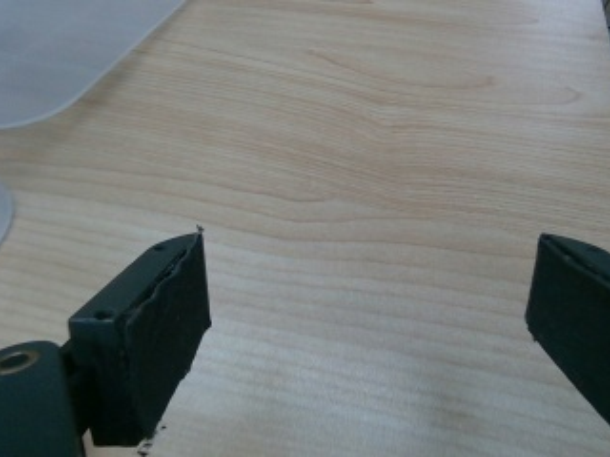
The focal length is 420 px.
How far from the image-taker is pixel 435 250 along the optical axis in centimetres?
15.4

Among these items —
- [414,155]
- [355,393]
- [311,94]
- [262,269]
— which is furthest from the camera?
[311,94]

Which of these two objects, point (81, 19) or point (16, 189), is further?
point (81, 19)

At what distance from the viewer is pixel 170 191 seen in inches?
7.00

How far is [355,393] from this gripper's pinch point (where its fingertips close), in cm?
4.9

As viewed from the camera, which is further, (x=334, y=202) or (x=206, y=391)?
(x=334, y=202)

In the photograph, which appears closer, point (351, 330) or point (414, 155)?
point (351, 330)

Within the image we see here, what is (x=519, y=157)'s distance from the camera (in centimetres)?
17.7

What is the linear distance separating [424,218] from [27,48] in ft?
0.766

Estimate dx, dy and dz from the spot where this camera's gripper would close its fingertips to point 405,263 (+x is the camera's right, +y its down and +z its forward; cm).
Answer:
(2.1, 0.7, 4.1)

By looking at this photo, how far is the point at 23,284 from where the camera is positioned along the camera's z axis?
0.518ft

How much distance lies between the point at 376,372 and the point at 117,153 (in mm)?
146

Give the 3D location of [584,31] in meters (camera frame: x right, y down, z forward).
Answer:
(0.160, -0.113, 0.226)

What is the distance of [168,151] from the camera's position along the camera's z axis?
0.191m

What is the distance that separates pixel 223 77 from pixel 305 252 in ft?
0.374

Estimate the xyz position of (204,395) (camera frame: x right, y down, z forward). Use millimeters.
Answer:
(-31, 53, 132)

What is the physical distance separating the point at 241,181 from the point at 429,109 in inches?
3.79

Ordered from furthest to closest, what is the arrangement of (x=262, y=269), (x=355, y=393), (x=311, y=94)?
(x=311, y=94) > (x=262, y=269) > (x=355, y=393)

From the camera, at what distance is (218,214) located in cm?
17.0

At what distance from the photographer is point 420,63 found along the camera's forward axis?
21.5cm

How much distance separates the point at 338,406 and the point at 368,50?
0.596ft

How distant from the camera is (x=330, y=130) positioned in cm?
19.2

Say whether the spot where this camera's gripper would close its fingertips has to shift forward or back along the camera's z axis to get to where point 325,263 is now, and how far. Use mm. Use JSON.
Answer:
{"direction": "forward", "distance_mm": 43}

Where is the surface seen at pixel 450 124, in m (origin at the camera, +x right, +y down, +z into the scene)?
(0.069, -0.049, 0.190)

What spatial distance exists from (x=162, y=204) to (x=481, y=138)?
0.468 feet

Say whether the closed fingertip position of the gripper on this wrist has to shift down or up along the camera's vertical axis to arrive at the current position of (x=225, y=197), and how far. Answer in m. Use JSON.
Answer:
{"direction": "up", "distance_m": 0.019}

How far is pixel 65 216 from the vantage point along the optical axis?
0.174 metres
